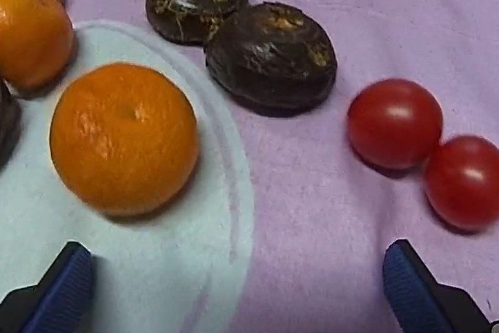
Once the image is turned upside down by a half-turn rotation, is the small orange at (123,130) on the right or left of the cherry tomato at (395,121)?
A. left
B. right
B. right
Which way should the camera pan to push the cherry tomato at (395,121) out of the frame as quickly as possible: left or right?
A. left
B. right
A. left
After a horizontal flip of this frame, like a selfie preview, where would the small orange at (123,130) appear: right or left?
A. right
B. left
A. right
